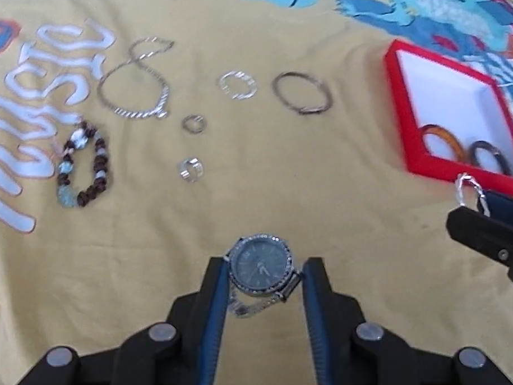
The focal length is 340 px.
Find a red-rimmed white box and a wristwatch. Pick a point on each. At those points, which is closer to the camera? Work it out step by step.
Red-rimmed white box: pixel (434, 88), depth ≈ 46.0 cm
Wristwatch: pixel (260, 261), depth ≈ 12.1 cm
Depths: 12.1 < 46.0
Closer: wristwatch
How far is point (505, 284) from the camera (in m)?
0.293
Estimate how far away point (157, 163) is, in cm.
28.5
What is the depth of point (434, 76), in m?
0.473
